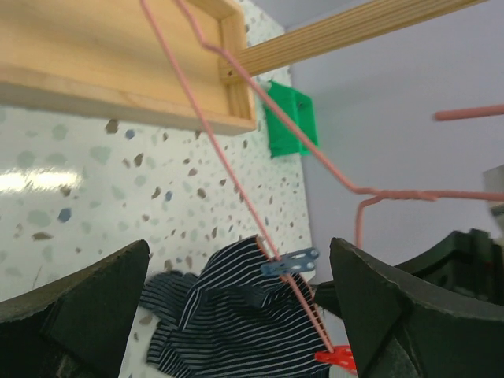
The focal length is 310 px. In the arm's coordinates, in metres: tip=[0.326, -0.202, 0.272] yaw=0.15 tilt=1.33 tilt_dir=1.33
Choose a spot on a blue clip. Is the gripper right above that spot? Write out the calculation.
Blue clip: pixel (298, 261)
Spot straight below the gripper: (11, 257)
Gap right in the picture ≈ 0.141 m
Gap up in the picture ≈ -0.002 m
Picture right, in the arm's axes = (cos(yaw), sin(yaw)) = (cos(0.15), sin(0.15)) = (0.989, 0.149)
Picture up, in the arm's axes = (-sin(yaw), cos(yaw)) = (-0.149, 0.989)
Move = gap right × picture right + gap up × picture up = 0.141 × (0.989, 0.149) + (-0.002) × (-0.149, 0.989) = (0.140, 0.019) m
Goal = tip + move = (0.326, -0.202) + (0.140, 0.019) = (0.466, -0.183) m
Length of the move = √(0.140² + 0.019²) = 0.141 m
Lined up (within 0.02 m)? 0.141 ≥ 0.02, so no
